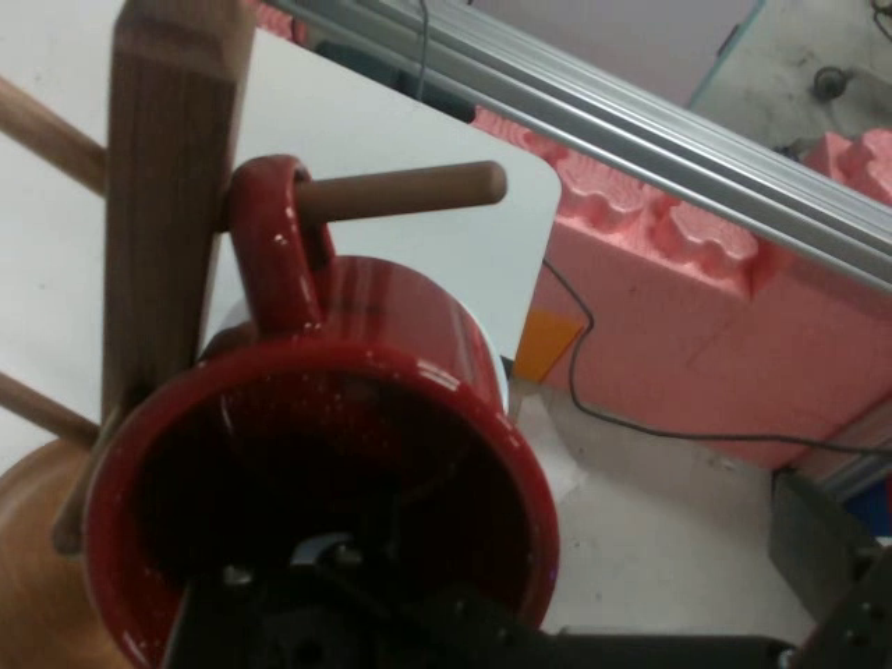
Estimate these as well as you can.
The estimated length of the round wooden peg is 4.6 cm.
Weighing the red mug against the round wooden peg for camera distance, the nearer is the round wooden peg.
